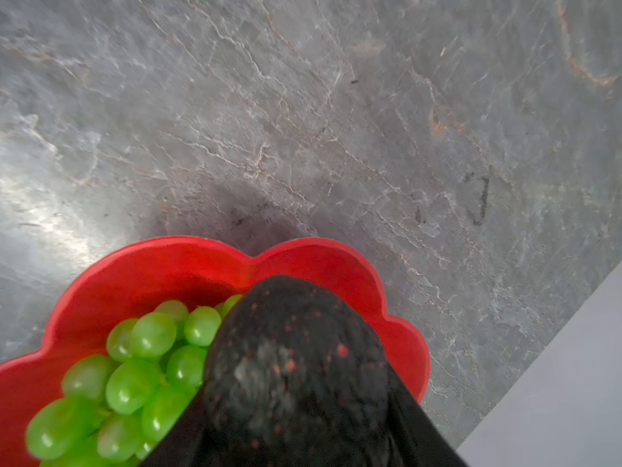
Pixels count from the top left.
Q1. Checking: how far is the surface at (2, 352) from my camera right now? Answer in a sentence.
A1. It's roughly 133 millimeters from the lens.

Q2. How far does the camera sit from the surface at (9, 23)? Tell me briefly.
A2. Depth: 107 millimeters.

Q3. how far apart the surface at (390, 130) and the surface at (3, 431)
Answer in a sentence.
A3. That's roughly 256 millimeters.

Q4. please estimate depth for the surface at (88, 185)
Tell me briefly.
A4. About 130 millimeters.

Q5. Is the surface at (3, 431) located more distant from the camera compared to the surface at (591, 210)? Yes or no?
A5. no

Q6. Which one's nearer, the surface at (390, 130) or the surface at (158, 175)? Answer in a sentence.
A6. The surface at (158, 175) is the nearer one.

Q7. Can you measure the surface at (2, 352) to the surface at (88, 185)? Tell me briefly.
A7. Around 95 millimeters.

